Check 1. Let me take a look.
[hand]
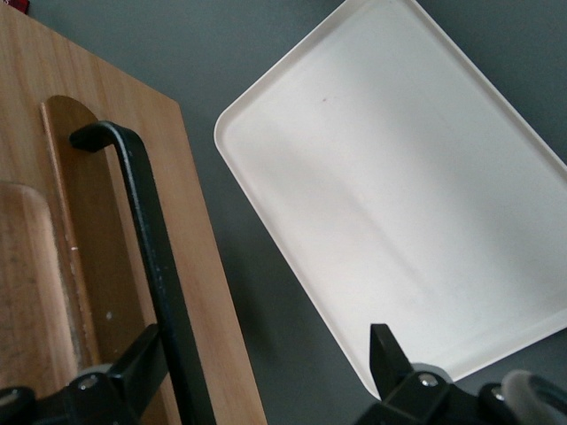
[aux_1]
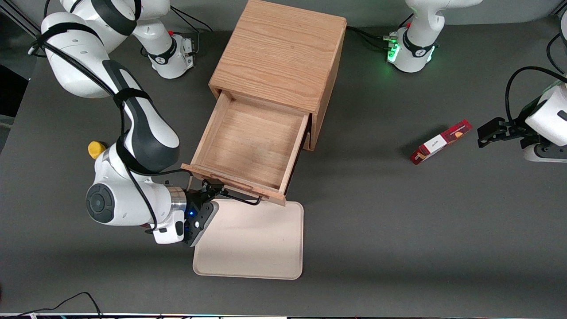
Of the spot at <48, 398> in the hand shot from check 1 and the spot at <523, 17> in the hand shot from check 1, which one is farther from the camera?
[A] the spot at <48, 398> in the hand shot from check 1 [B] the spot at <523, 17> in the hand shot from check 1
[B]
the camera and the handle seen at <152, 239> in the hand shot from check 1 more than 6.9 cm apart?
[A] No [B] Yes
[B]
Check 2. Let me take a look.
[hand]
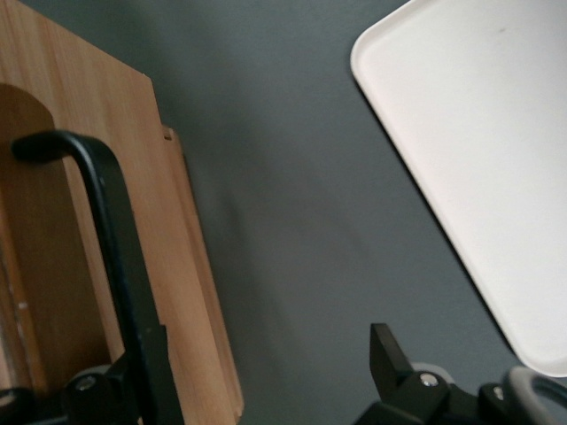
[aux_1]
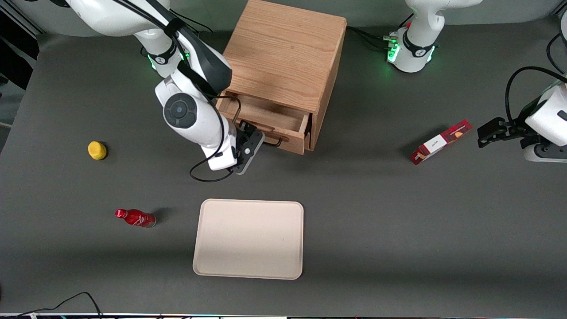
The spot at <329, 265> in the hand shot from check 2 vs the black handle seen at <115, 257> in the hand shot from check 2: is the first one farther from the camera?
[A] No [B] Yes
[B]
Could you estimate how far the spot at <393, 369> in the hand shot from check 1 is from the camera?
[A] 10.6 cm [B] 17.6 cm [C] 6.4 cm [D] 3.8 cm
[A]
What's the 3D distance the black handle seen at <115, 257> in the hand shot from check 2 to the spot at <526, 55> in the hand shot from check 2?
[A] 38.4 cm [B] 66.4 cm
[A]
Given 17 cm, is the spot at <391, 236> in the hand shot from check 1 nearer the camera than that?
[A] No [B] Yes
[A]
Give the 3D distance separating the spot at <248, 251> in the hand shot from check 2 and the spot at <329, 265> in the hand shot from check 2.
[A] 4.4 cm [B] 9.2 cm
[B]
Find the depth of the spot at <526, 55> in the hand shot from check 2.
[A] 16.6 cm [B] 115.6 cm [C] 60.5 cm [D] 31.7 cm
[D]
